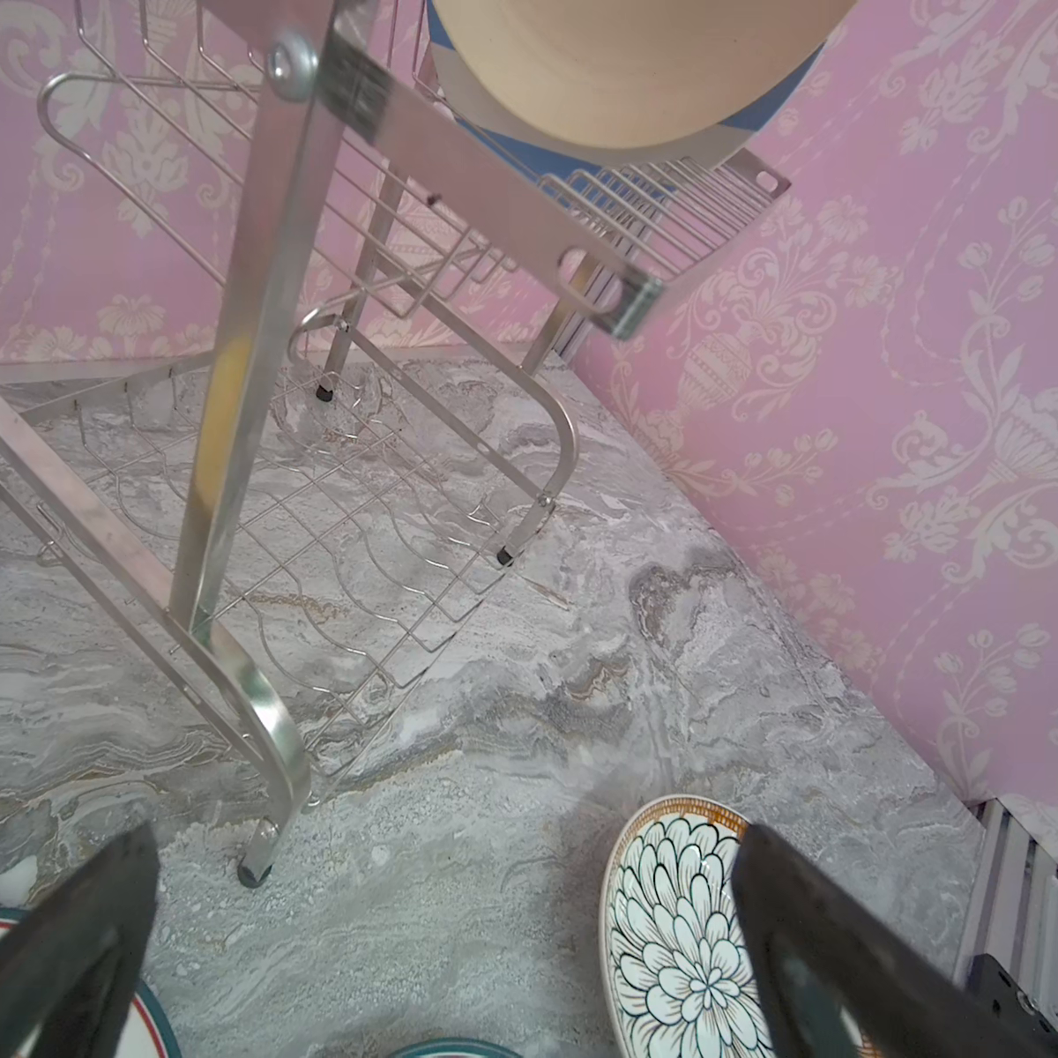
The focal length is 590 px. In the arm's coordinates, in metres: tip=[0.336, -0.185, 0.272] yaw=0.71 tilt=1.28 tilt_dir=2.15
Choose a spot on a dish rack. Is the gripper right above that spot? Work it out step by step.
Dish rack: pixel (160, 465)
Going straight down, the gripper lands at: (196, 1054)
Gap right in the image ≈ -0.115 m
Gap up in the image ≈ 0.316 m
Image right, in the arm's axes = (cos(yaw), sin(yaw)) = (cos(0.71), sin(0.71)) = (0.758, 0.652)
Image up, in the arm's axes = (-sin(yaw), cos(yaw)) = (-0.652, 0.758)
Move = gap right · image right + gap up · image up = -0.115 · (0.758, 0.652) + 0.316 · (-0.652, 0.758) = (-0.293, 0.165) m
Target = tip + move = (0.336, -0.185) + (-0.293, 0.165) = (0.043, -0.020) m
Length of the move = √((-0.293)² + 0.165²) = 0.336 m
Lined up (within 0.02 m)? 0.336 ≥ 0.02, so no
